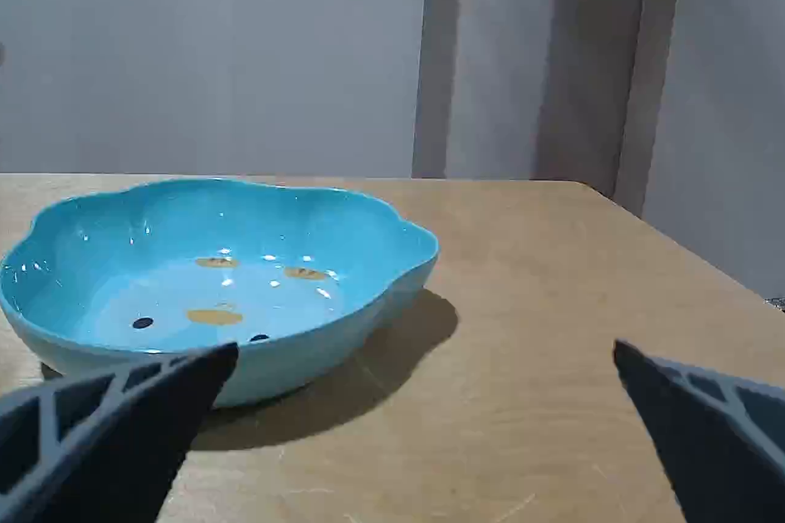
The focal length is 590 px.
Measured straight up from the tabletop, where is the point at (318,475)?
0.0 in
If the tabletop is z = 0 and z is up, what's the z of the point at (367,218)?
1.6 in
